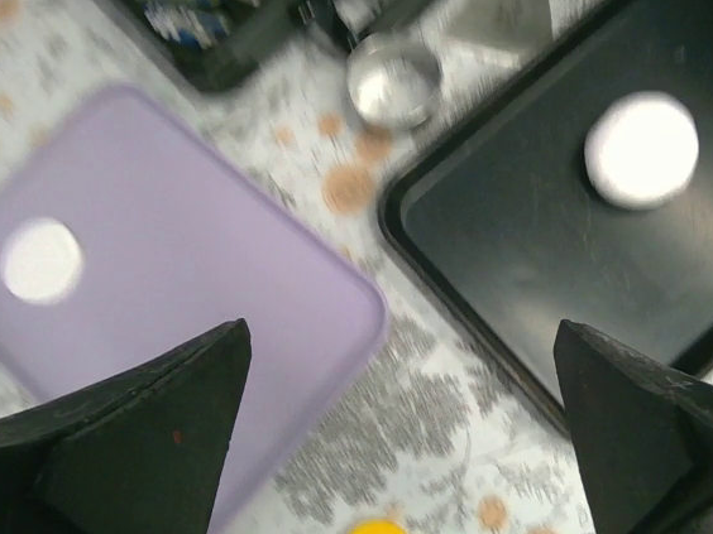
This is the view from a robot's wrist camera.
(1) If the camera wanted to lean toward the dough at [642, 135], which way would it lean, left or right?
(A) right
(B) left
Solution: (A) right
(2) Pulling the dough to centre it in the picture: is the leading edge its left or right side?
(A) left
(B) right
Solution: (A) left
